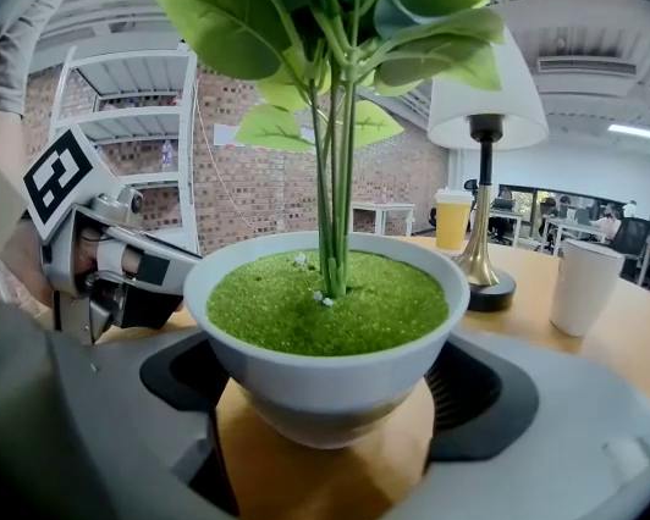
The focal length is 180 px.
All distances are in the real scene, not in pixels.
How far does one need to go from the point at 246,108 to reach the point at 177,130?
29.53 inches

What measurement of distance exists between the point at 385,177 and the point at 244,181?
7.276 feet

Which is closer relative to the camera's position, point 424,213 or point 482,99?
point 482,99

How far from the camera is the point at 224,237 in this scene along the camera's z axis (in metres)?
1.765

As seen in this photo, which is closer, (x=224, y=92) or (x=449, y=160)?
(x=224, y=92)

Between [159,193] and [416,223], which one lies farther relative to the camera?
[416,223]

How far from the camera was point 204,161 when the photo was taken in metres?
1.430

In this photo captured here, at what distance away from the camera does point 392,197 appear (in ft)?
9.994

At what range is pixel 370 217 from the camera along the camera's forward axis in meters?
2.807

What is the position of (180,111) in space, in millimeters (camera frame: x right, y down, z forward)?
(-911, -884, 760)

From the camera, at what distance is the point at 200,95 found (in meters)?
1.167

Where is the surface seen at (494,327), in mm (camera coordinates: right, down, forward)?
(176, 77, 152)

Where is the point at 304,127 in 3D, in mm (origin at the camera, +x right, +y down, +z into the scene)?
(-243, -1526, 1831)

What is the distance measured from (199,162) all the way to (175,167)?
23.2 centimetres

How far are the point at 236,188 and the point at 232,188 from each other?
0.037 m

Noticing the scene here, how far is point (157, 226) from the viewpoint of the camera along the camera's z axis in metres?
1.358

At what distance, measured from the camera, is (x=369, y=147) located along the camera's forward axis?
245.4 cm

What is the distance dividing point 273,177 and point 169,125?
1.111 meters

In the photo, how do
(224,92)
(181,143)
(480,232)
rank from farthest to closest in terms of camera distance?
(224,92) → (181,143) → (480,232)

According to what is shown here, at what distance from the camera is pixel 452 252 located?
1.222 ft

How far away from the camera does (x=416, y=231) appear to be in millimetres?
3802

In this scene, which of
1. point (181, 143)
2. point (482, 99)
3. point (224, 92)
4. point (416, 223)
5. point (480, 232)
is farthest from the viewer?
point (416, 223)

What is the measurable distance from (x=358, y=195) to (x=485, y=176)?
2.577 metres
